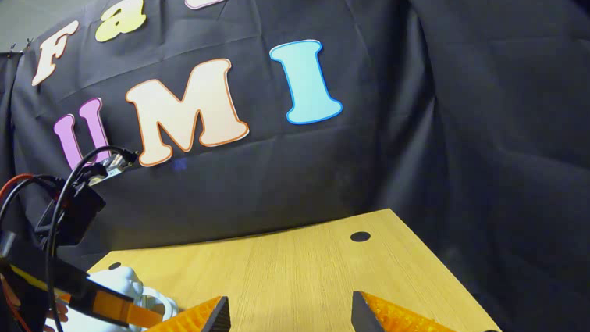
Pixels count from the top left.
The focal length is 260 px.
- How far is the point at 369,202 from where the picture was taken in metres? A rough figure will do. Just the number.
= 0.80
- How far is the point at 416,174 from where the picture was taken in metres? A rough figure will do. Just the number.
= 0.78
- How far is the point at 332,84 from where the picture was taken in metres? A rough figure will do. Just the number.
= 0.72
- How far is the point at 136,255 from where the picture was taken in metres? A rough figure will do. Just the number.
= 0.76
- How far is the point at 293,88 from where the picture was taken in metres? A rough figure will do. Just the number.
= 0.71
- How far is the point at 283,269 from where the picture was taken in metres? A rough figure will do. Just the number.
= 0.57
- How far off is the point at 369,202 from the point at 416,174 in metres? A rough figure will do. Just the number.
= 0.20
